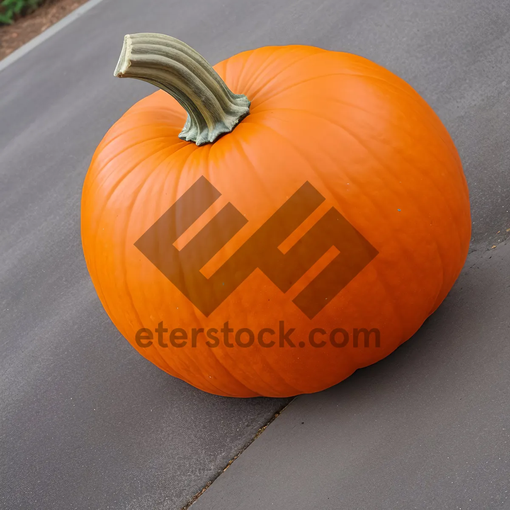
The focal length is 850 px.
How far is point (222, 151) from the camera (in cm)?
61.7
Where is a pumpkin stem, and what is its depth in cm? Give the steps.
Location: (184, 83)
Opposite edges: (126, 35), (235, 125)
Size in pixels = √((235 - 126)² + (125 - 35)²) = 141 px
Real size ≈ 10.3 cm
Depth = focal length · real size / size in pixels = 850 · 10.3 / 141 = 62.1 cm
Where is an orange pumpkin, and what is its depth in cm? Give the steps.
Location: (271, 217)
Opposite edges: (81, 211), (470, 220)
Size in pixels = √((470 - 81)² + (220 - 211)²) = 389 px
Real size ≈ 28.2 cm
Depth = focal length · real size / size in pixels = 850 · 28.2 / 389 = 61.6 cm
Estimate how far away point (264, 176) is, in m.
0.596
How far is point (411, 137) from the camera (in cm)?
61.7
